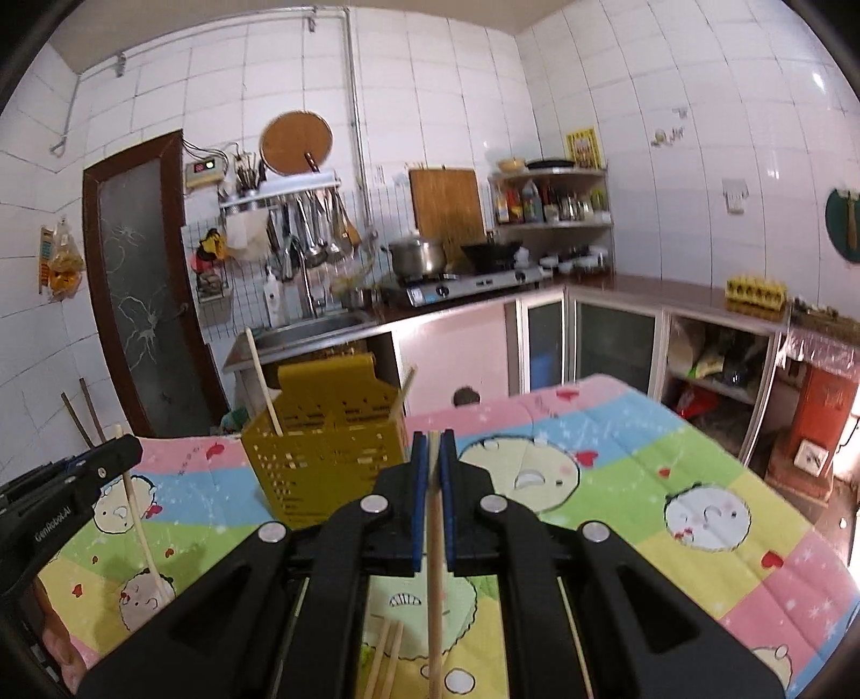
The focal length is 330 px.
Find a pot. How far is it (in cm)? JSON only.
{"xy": [416, 256], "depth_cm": 134.4}
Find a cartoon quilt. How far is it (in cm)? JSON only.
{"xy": [589, 450], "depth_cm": 35.7}
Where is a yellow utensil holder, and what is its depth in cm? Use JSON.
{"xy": [332, 406], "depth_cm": 33.5}
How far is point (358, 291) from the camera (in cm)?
154.5
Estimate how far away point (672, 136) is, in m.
1.114
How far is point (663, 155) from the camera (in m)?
1.215
